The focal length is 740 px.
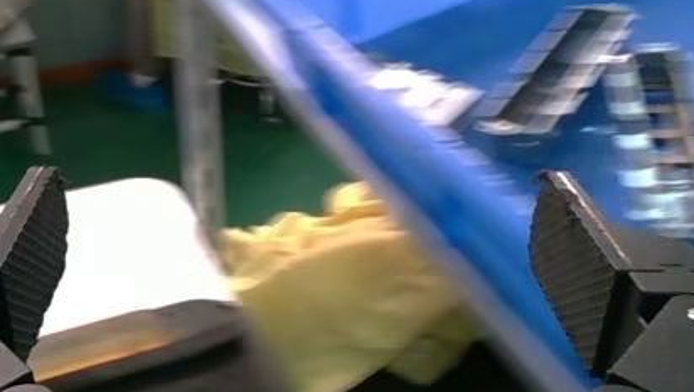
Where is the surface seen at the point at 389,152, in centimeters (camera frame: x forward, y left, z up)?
(36.9, -2.0, 2.2)

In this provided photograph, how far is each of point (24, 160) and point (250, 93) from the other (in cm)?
83.5

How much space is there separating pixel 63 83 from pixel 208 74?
7.263ft

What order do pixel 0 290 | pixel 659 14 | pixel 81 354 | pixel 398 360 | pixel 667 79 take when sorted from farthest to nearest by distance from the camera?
pixel 398 360
pixel 81 354
pixel 659 14
pixel 667 79
pixel 0 290

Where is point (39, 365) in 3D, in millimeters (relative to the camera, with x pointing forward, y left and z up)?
(559, 241, -134)

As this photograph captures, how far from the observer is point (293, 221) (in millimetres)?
858

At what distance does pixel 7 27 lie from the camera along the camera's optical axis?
201.2cm

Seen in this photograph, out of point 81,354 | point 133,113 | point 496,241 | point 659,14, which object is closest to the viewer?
point 496,241

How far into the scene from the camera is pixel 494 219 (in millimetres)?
285

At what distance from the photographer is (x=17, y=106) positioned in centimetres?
232.5

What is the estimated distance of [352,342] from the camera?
679 mm

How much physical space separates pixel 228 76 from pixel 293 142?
1.327 feet

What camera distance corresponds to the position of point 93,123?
2464 millimetres

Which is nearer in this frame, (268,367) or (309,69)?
(309,69)

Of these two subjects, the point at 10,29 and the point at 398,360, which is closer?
the point at 398,360

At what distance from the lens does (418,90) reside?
42.4 cm

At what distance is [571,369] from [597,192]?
10.3cm

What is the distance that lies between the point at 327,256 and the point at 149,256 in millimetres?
180

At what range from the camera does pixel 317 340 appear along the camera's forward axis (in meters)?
0.69

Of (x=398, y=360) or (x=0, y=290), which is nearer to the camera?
(x=0, y=290)

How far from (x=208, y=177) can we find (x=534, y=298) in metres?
0.52

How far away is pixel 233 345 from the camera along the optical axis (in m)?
0.61

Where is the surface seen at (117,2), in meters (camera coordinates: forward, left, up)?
(2.595, 0.849, 0.714)
